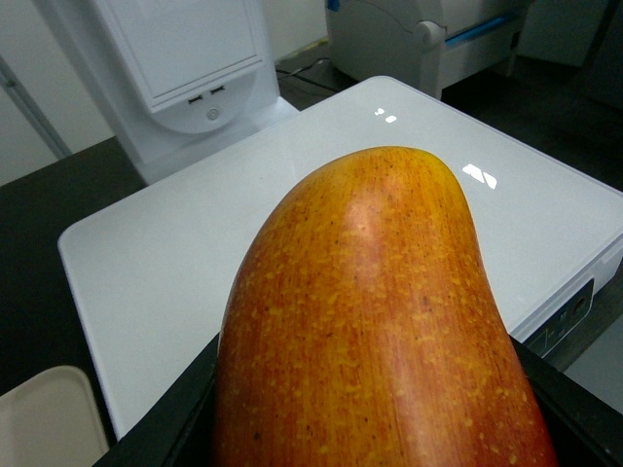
Question: Looking at this photo, is the dark red mango seen at <376, 330> or the scale seen at <180, 263> farther from where the picture was taken? Tell me briefly.
Answer: The scale is more distant.

Question: I want to know how far the point at <191, 396> is from the camera. Tell me briefly.
Answer: It's 7.1cm away.

Question: Checking: how far is the point at <601, 70> from my camera right now? Tell me briefly.
Answer: It's roughly 47.6cm from the lens.

Question: So how far is the dark red mango seen at <376, 330> from the point at <164, 68>? Tell me briefly.
Answer: approx 34.6cm

Question: How far into the scene is the point at <134, 336>, counting from the camera? Tell me briefly.
Answer: Looks like 24.7cm.

Question: Need depth of the point at <117, 93> from the camera. Tell me briefly.
Answer: The depth is 35.5cm.

